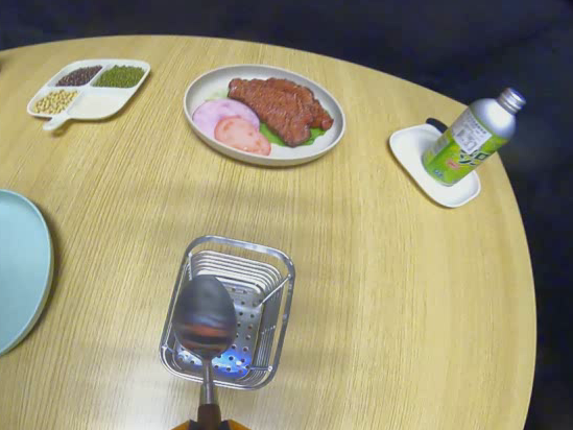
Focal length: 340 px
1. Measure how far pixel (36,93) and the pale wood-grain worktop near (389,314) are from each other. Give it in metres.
0.592
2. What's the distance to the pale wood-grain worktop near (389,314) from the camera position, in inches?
12.7
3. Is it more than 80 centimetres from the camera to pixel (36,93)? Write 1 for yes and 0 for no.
0
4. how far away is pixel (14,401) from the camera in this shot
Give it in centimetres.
18.9
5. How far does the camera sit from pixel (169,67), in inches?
18.4
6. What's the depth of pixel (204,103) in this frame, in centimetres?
39.7
